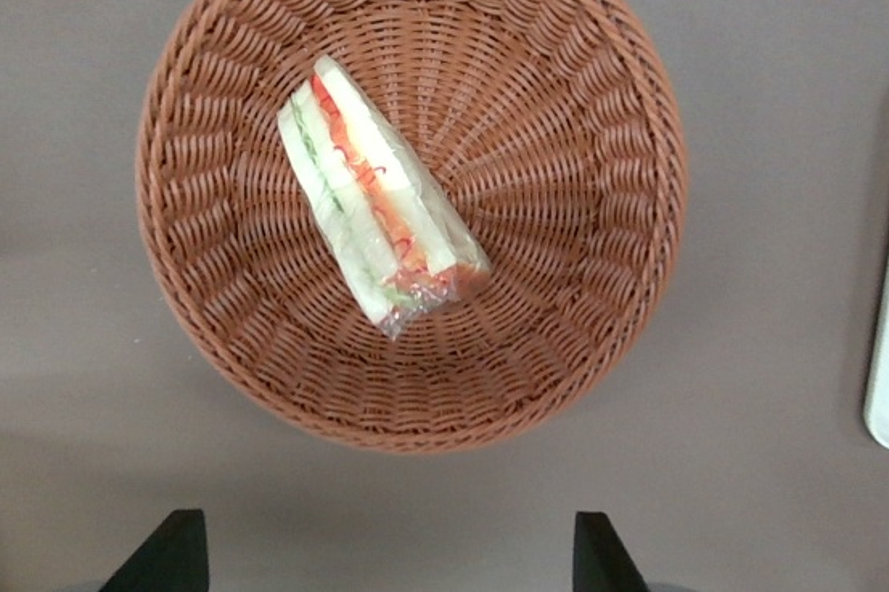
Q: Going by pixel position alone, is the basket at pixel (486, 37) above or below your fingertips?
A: above
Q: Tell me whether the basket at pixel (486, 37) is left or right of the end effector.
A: right
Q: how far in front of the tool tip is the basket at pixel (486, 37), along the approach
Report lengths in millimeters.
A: 209
